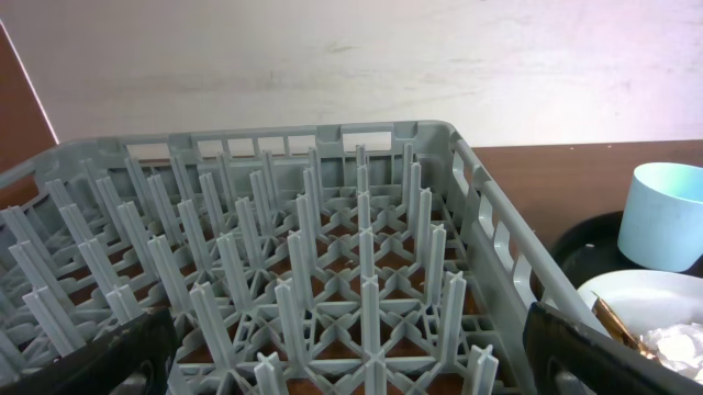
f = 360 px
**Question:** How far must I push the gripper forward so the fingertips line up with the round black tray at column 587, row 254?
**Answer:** ~8.8 in

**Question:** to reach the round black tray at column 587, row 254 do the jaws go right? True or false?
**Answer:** true

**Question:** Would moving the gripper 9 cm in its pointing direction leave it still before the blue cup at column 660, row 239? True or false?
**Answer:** true

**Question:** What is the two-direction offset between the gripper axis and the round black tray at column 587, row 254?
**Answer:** right: 9.3 in, down: 5.3 in

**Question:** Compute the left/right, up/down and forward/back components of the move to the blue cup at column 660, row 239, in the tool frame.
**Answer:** right: 10.8 in, down: 3.9 in, forward: 7.7 in

